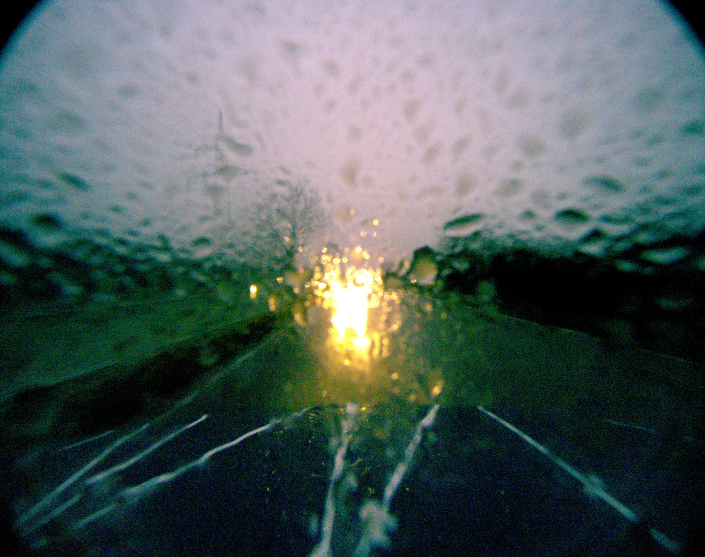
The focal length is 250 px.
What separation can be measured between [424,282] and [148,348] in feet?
107

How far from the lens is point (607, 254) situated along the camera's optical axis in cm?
1110

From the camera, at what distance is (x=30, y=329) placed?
28.7m

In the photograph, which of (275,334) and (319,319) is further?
(319,319)

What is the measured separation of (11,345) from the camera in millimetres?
20847

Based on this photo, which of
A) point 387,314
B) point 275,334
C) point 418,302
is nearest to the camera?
point 275,334

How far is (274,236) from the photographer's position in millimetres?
27528

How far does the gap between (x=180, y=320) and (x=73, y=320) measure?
56.8 feet

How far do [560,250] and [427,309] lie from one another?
11.1 meters

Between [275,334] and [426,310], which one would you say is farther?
[426,310]

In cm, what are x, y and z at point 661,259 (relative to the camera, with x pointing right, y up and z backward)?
(1255, 87, -1010)

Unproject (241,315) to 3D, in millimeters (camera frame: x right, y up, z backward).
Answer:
(-15674, -4743, -34453)

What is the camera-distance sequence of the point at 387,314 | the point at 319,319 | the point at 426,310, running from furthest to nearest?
the point at 426,310
the point at 387,314
the point at 319,319

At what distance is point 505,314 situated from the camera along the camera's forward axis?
32.7ft

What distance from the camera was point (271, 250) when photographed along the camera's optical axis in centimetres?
2279

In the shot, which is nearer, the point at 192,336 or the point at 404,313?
the point at 404,313

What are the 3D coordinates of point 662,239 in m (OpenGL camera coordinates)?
(14.63, 1.96, -11.73)

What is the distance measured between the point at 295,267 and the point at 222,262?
85.0 ft

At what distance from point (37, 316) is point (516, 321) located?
210ft

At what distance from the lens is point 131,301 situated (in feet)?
209

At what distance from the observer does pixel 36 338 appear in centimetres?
2347

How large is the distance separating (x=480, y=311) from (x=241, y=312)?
3493cm

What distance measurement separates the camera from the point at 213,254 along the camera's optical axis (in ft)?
142
